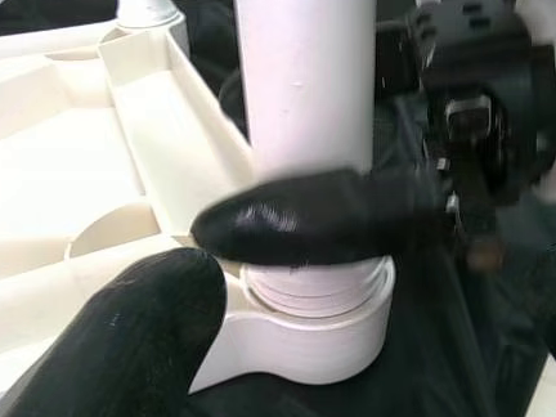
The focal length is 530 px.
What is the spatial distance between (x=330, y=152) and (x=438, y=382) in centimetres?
11.1

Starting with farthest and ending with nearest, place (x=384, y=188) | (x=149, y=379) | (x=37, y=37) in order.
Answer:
1. (x=37, y=37)
2. (x=384, y=188)
3. (x=149, y=379)

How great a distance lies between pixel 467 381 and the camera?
0.205m

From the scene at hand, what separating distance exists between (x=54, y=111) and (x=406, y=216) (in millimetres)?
300

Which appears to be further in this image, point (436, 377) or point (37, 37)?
point (37, 37)

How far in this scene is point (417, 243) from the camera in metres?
0.136

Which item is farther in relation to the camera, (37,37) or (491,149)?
(37,37)

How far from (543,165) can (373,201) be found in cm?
4.9

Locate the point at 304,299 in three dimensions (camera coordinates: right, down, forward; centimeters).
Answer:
(1.0, 3.3, 18.6)

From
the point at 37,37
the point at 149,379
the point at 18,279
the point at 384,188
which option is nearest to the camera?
the point at 149,379

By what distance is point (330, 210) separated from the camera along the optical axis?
13.3 cm

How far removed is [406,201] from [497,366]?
12.0 cm

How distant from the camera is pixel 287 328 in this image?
0.191m

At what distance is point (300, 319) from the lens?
0.191 meters

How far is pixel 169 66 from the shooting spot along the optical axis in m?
0.381

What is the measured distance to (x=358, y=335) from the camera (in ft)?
0.637

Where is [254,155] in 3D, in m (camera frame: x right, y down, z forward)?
(-0.008, -0.018, 0.179)

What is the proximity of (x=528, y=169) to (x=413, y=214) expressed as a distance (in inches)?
1.45

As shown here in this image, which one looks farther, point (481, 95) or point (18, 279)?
point (18, 279)

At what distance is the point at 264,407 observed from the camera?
204 mm

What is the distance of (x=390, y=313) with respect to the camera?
0.235m

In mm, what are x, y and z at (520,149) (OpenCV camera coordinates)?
(65, -16, 135)
